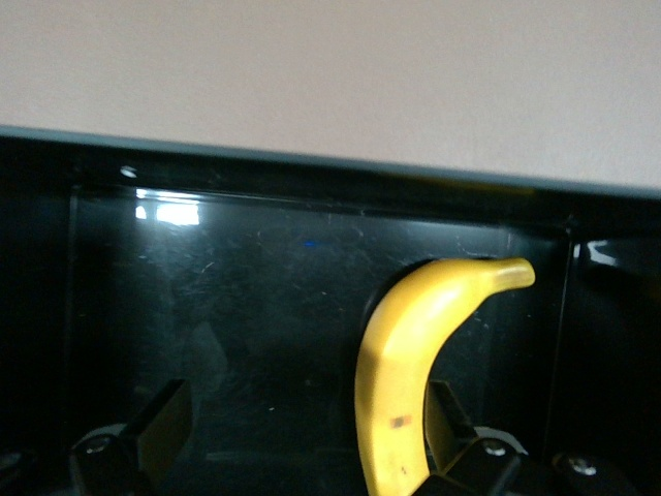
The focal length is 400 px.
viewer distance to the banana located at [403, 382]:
203 millimetres
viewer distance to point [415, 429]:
207 millimetres
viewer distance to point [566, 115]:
237 millimetres
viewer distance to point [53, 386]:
233 millimetres
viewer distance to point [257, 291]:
238 millimetres
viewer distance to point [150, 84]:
230 millimetres
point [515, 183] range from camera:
147 millimetres
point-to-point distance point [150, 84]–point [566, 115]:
246 millimetres
